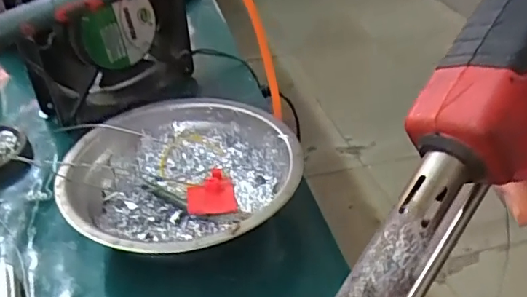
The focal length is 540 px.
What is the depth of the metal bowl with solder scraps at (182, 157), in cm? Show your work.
Edge pixels: (54, 179), (301, 179)
Real size ≈ 14.0 cm
Size in pixels = 301 - 54 = 247 px
Depth = focal length * real size / size in pixels = 540 * 14.0 / 247 = 30.6 cm
